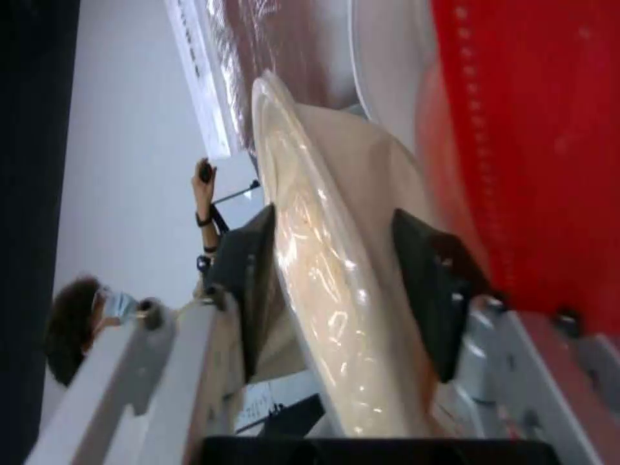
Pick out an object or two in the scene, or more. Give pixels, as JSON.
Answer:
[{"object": "bowl", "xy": [336, 258]}]

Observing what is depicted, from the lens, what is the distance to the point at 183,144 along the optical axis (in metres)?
3.51

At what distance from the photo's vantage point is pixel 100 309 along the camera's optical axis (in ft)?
3.27

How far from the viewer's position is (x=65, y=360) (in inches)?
35.42

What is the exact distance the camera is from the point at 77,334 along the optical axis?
3.029 ft

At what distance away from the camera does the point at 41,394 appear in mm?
3355

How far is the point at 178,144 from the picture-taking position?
3.54m

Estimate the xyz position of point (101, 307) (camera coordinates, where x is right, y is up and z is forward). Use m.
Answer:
(-0.676, -0.179, 1.006)

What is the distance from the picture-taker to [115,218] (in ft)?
11.31

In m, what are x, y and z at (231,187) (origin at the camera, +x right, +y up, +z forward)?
(-0.803, 0.364, 3.254)

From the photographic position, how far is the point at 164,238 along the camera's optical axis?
3.34 m
